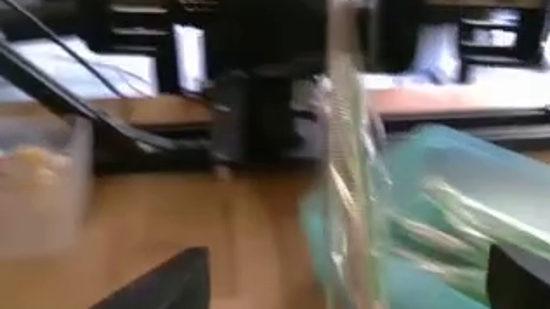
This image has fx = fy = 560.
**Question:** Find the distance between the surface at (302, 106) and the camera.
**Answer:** about 0.576 metres

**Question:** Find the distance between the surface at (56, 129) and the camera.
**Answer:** about 0.512 metres

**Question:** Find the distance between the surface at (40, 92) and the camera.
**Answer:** about 0.512 metres

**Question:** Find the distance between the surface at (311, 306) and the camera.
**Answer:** about 0.405 metres

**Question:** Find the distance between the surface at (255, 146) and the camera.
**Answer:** about 0.565 metres

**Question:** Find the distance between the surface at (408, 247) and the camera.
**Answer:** about 0.448 metres

